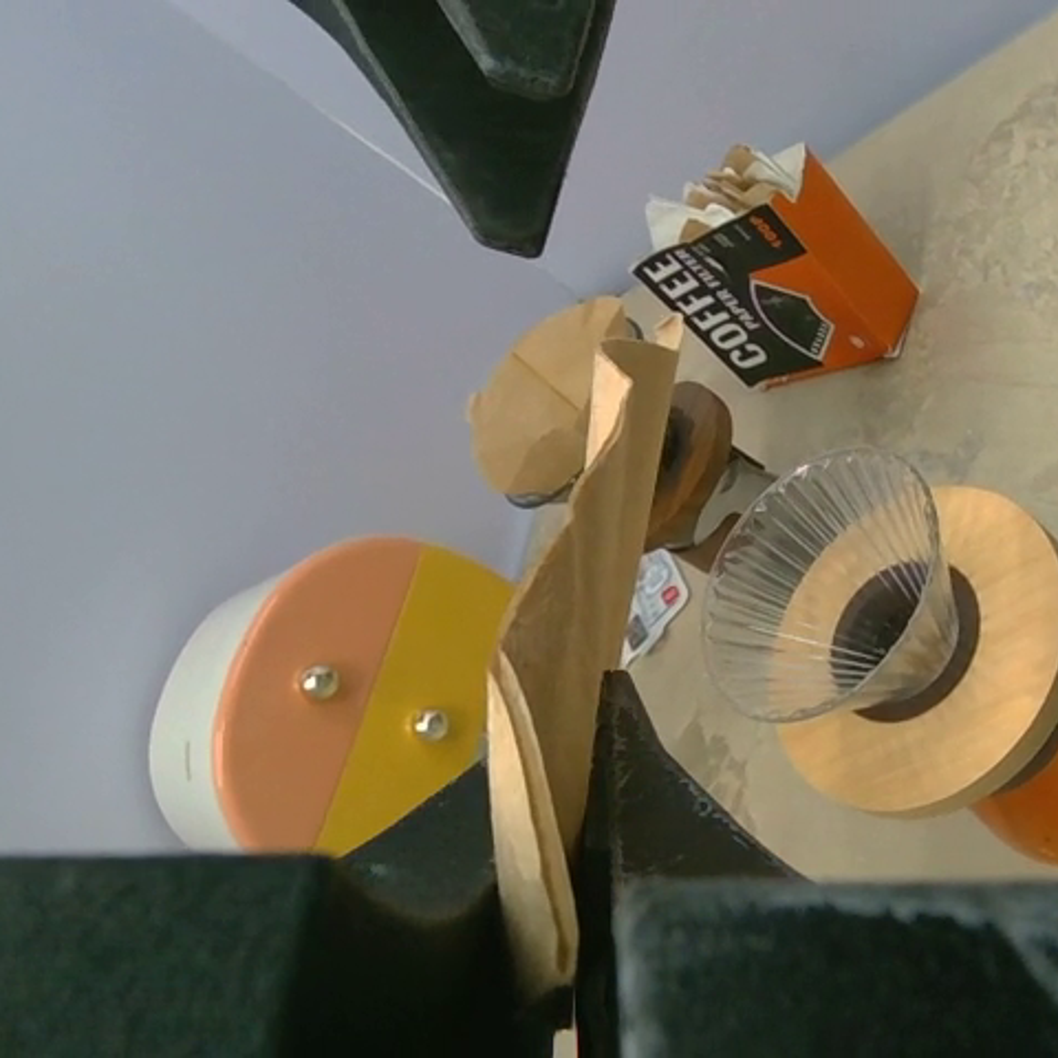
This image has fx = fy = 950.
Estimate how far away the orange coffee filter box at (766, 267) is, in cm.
62.4
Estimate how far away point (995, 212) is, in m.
0.607
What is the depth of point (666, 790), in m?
0.099
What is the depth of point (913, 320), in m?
0.620
